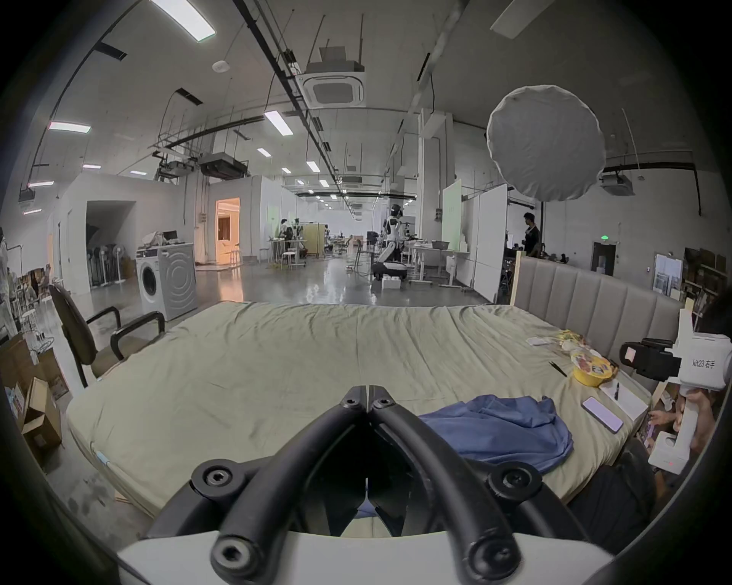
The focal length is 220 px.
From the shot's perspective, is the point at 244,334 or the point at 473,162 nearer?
the point at 244,334

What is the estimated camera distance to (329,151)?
22.734 feet

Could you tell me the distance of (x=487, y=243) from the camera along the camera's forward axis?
302.7cm

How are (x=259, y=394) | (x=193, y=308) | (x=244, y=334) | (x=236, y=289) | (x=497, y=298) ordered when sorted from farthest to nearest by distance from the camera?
(x=236, y=289) → (x=497, y=298) → (x=193, y=308) → (x=244, y=334) → (x=259, y=394)

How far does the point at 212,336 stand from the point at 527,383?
3.813 ft

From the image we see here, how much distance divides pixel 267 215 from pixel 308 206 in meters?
1.44

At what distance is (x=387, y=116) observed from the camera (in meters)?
5.38

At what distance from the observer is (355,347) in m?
0.75

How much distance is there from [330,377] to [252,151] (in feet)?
27.48

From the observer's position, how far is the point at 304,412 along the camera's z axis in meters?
0.43

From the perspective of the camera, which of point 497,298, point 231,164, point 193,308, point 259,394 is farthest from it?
point 231,164

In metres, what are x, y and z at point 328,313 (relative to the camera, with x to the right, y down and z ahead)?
(-0.192, 0.101, 1.090)

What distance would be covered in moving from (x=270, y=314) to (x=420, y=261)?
4.03m

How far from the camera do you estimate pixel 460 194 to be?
3.65m

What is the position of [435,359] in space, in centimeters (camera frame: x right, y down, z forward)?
(23.2, 22.4, 68.6)

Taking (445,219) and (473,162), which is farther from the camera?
(473,162)

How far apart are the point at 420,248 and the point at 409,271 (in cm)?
72.3

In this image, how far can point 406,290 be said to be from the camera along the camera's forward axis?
147.53 inches

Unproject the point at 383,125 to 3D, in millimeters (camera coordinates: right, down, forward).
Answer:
(560, -5614, 5832)

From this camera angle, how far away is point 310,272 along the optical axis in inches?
204.12

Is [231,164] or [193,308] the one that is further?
[231,164]

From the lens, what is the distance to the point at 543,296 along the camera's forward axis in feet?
3.29

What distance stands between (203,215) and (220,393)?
8.01 meters
